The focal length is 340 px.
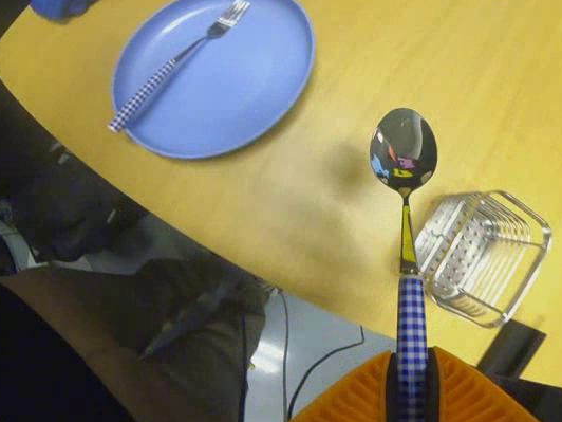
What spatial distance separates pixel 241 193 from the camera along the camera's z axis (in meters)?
0.32

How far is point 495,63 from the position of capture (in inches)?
10.80

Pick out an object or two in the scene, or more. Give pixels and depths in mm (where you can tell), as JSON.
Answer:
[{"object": "spoon", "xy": [405, 152]}, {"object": "table", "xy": [449, 76], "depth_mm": 284}, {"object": "wire cutlery holder", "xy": [483, 257]}, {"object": "plate", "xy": [238, 87], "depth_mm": 317}]

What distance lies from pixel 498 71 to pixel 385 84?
0.13 metres

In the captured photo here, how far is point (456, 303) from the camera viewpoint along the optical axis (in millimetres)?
269

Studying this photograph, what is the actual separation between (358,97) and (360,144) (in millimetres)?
53

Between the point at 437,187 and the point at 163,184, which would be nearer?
the point at 437,187

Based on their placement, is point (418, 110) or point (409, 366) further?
point (418, 110)

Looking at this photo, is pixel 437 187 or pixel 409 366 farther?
pixel 437 187

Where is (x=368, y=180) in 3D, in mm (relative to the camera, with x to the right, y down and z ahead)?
(77, -31, 295)

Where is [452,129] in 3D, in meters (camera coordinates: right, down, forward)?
(0.158, -0.091, 0.284)

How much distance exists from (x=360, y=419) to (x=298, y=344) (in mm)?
930

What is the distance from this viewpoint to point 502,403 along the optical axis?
0.07m

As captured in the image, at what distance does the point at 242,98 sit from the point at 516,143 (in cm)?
27.8

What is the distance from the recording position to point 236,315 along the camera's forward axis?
638mm

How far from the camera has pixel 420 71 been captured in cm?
29.0

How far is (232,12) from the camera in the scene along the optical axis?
311 mm

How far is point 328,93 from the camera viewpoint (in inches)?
12.07
